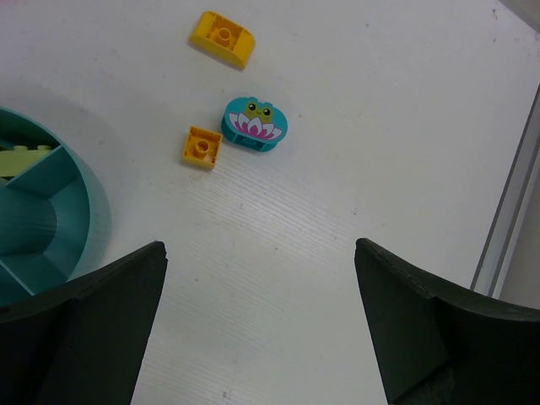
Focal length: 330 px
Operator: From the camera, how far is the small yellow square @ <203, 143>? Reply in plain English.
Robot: The distance from the camera to the small yellow square @ <203, 143> is 12.6 inches.
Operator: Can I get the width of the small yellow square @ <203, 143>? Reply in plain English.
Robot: Measured across, the small yellow square @ <203, 143> comes to 1.3 inches.
